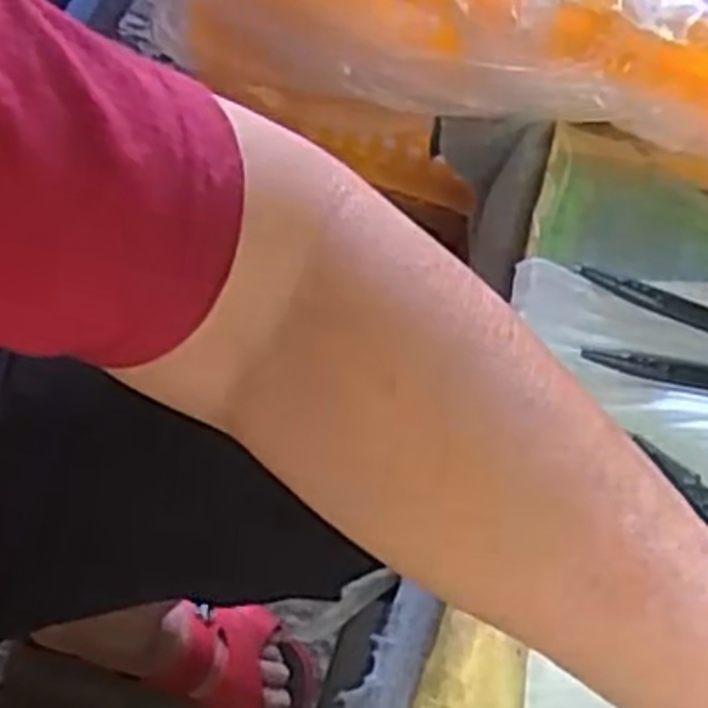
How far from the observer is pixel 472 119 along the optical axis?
1.442 ft

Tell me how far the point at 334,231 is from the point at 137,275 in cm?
5.0

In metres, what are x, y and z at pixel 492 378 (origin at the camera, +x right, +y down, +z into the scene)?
(0.033, 0.006, 0.266)

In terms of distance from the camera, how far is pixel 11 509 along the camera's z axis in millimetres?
503

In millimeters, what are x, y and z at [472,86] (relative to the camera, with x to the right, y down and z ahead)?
(46, -103, 426)

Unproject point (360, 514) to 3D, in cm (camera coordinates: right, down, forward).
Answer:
(0.2, 4.0, 28.0)

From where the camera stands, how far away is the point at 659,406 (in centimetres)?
37.6

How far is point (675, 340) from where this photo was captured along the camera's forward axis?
0.389 m

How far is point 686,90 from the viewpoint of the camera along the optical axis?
1.404 ft

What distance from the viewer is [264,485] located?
0.498 meters

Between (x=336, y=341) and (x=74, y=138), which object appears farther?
(x=336, y=341)

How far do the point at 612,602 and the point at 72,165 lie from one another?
156 millimetres

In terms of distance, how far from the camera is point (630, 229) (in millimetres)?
407

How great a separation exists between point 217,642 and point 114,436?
1.138ft

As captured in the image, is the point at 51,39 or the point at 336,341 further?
the point at 336,341

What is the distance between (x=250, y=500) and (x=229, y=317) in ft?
0.802

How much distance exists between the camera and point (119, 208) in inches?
9.48

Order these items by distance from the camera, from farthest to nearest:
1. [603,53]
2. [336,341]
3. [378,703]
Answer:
[603,53], [378,703], [336,341]

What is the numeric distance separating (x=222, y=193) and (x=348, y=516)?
3.47 inches

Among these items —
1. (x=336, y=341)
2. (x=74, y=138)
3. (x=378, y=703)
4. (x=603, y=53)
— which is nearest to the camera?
(x=74, y=138)

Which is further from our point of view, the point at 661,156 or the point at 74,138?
the point at 661,156

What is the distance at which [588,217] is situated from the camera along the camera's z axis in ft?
1.339
